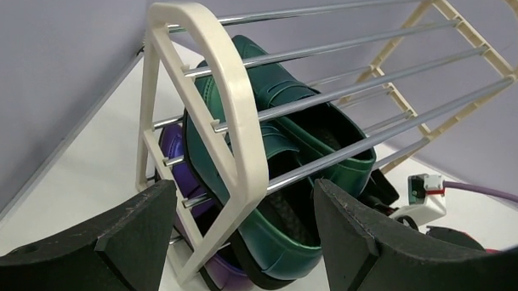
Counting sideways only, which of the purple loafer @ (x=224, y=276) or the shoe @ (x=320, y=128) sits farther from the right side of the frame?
the purple loafer
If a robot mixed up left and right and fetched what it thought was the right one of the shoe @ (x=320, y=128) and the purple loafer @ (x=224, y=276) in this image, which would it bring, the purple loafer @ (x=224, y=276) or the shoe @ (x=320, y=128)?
the purple loafer
